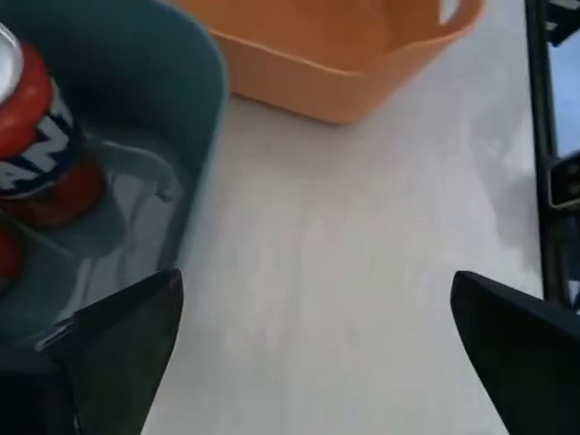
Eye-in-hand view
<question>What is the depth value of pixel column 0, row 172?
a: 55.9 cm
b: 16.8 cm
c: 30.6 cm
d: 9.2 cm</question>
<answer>b</answer>
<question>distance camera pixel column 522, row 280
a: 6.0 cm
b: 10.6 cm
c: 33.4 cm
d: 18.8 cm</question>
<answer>c</answer>
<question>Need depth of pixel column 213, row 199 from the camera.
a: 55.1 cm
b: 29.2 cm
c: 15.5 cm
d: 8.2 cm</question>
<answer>b</answer>
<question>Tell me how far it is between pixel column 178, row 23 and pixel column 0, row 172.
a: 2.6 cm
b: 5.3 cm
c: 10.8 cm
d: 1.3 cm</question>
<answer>c</answer>
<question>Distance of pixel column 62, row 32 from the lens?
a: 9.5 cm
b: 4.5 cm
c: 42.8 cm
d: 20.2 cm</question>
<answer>d</answer>
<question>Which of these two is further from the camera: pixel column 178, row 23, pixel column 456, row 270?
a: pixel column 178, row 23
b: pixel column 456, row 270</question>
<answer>b</answer>
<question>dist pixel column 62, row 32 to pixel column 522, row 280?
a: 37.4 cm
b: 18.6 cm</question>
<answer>a</answer>
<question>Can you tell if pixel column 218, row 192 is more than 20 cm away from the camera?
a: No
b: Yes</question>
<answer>b</answer>
